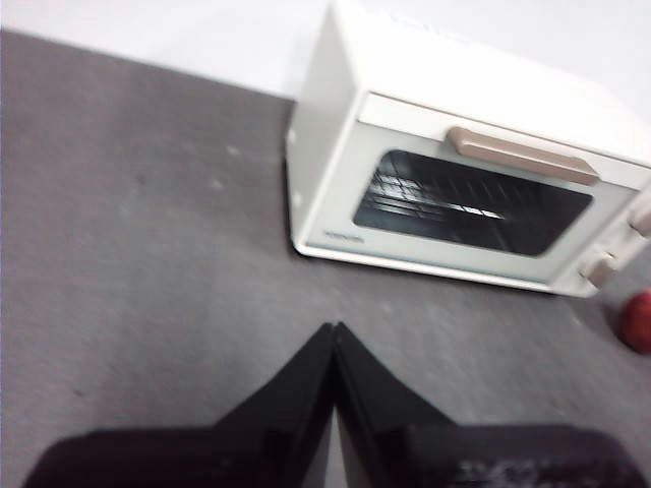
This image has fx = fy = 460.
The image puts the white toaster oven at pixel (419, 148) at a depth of 37.4cm.
